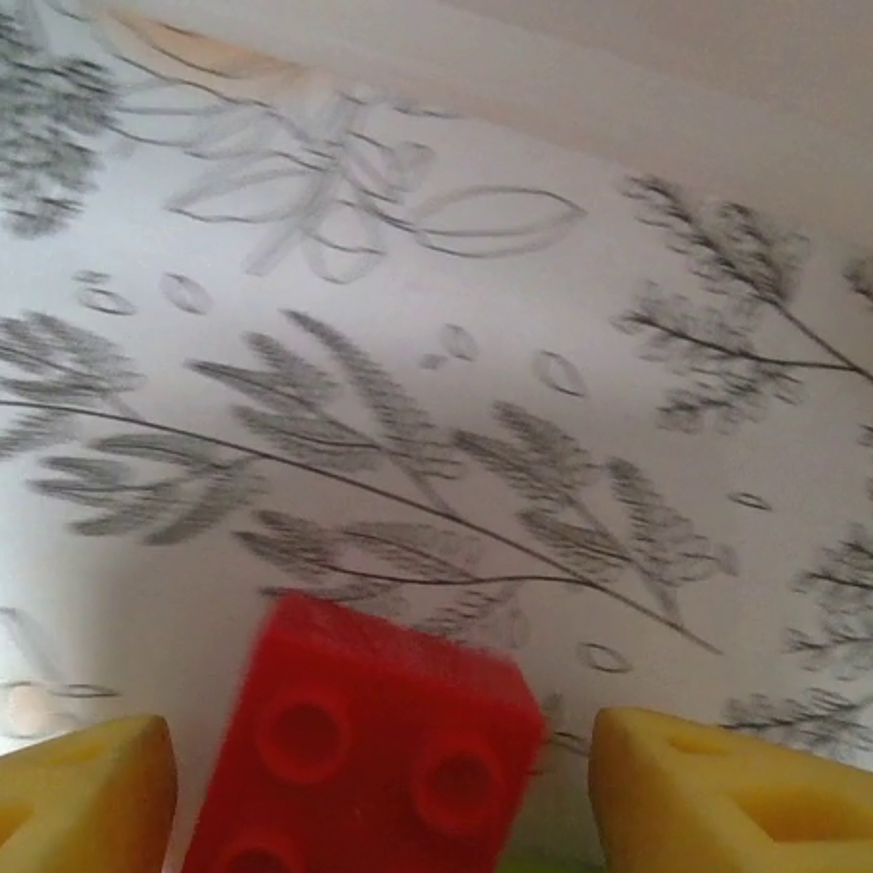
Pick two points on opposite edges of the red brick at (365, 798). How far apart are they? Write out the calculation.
True span ≈ 3.0 cm
Endpoints: (219, 751), (502, 843)
Apparent span = √((502 − 219)² + (843 − 751)²) = 298 px
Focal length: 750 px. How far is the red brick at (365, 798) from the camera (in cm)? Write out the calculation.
Distance = focal length × true span / apparent span = 750 × 3.0 / 298 = 7.6 cm
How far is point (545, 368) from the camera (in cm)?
9.4
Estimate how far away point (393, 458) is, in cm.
9.5
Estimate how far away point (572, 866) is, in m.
0.098
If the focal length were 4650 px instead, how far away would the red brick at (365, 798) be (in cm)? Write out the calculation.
Distance = focal length × true span / apparent span = 4650 × 3.0 / 298 = 46.8 cm
